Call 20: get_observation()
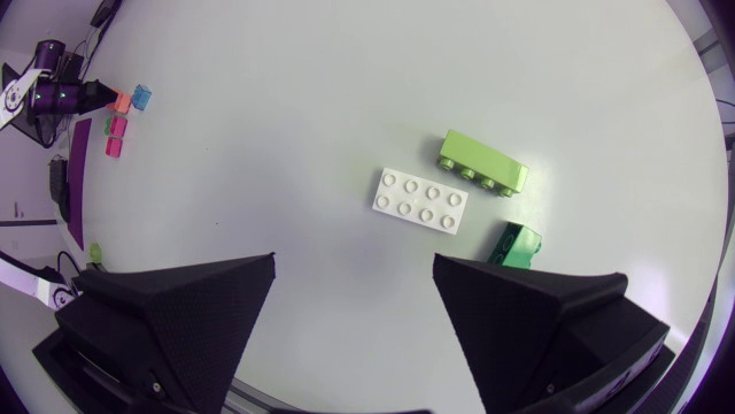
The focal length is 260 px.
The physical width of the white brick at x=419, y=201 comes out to 1.2 inches.
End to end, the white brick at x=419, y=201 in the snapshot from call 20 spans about 2.5 inches.
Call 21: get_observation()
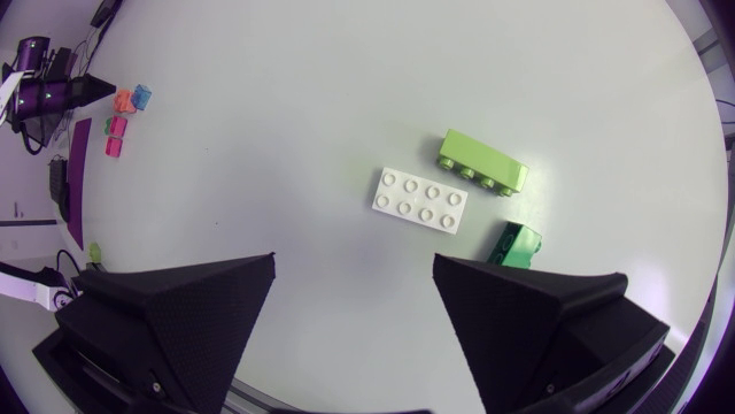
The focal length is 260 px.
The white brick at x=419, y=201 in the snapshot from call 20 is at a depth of 7.0 inches.
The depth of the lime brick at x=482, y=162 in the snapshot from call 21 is 6.2 inches.
